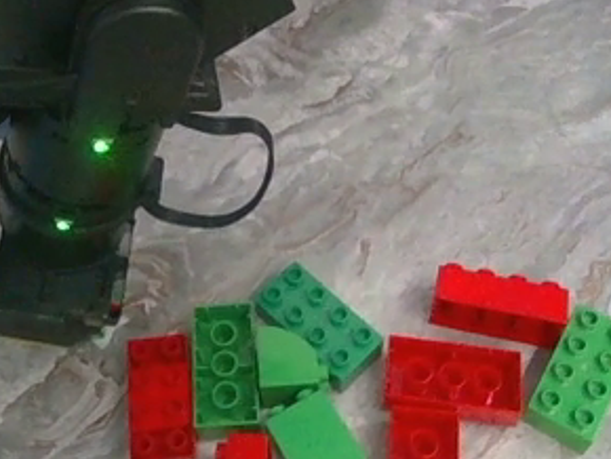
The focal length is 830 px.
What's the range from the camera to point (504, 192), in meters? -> Around 0.496 metres
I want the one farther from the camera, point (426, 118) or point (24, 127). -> Point (426, 118)
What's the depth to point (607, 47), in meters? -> Around 0.552 metres
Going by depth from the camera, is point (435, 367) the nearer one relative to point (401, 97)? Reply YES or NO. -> YES
